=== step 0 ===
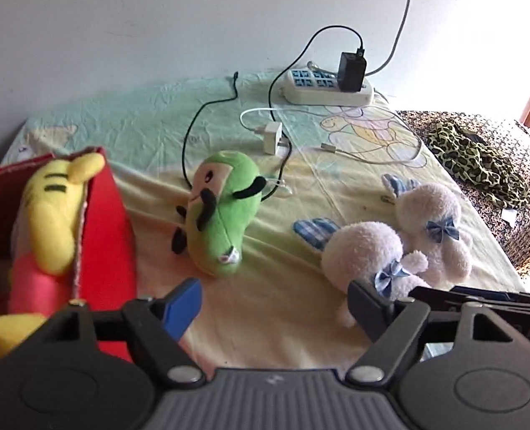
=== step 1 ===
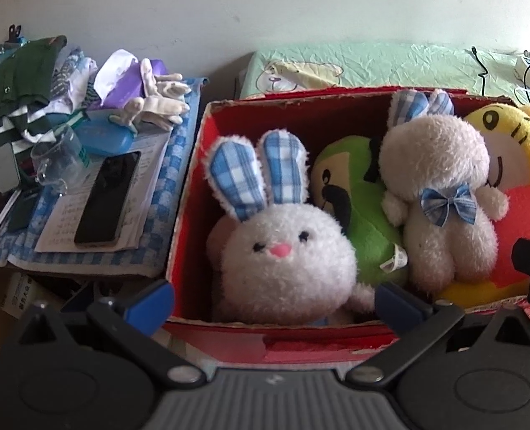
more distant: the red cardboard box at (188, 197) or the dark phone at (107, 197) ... The dark phone.
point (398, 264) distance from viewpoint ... 182 millimeters.
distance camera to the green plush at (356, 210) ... 202 millimeters.
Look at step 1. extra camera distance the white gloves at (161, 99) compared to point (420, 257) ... 256 millimeters.
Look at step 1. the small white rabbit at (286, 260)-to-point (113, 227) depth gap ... 221 millimeters.
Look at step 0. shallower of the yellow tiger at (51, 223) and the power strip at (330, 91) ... The yellow tiger.
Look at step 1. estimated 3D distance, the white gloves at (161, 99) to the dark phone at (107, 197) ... 168 millimeters.
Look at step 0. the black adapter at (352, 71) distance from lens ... 482 millimeters.
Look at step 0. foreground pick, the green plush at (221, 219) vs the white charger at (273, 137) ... The green plush.
